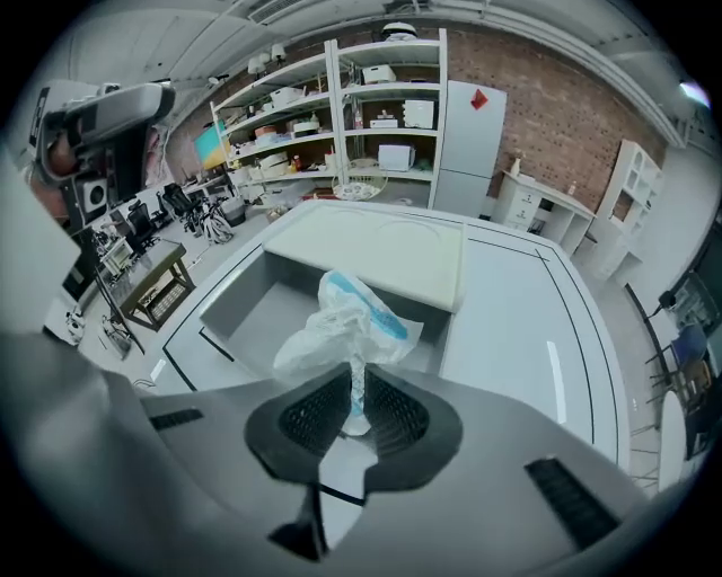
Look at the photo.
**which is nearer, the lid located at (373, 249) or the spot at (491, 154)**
The lid located at (373, 249).

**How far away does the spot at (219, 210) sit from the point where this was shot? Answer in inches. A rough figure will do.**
87in.

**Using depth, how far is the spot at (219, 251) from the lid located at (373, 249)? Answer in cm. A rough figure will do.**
264cm.

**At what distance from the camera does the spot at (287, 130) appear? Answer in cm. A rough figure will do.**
175cm.

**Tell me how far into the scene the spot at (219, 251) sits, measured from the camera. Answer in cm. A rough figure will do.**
194cm.

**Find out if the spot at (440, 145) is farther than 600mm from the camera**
Yep.

